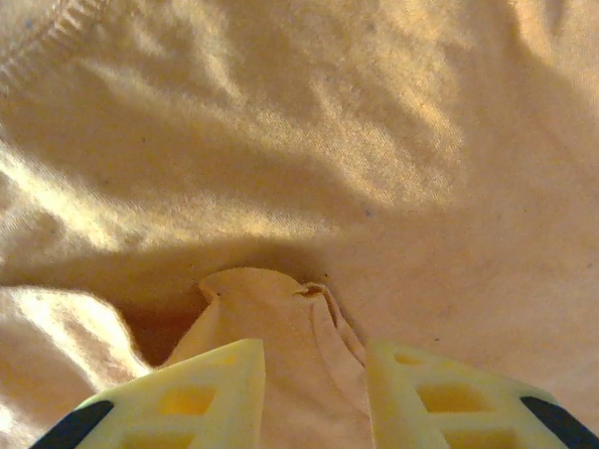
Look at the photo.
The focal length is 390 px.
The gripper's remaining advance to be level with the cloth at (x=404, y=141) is 2.0 inches.
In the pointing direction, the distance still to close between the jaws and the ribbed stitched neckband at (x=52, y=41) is 1.6 inches.
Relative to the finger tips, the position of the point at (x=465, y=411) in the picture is lower.
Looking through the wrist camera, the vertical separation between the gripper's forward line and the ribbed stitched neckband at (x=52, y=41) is 2.7 inches up.
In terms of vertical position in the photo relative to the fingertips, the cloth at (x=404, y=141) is further up.
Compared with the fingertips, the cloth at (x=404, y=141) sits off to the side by 1.1 inches to the right.
